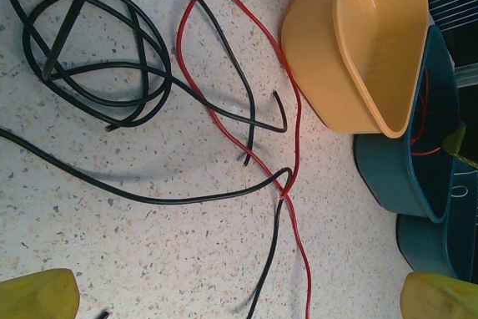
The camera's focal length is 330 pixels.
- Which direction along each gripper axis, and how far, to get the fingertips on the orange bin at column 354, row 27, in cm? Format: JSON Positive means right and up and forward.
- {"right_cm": 14.1, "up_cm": 4.7, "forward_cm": 36.6}
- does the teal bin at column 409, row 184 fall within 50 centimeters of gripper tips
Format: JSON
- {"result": true}
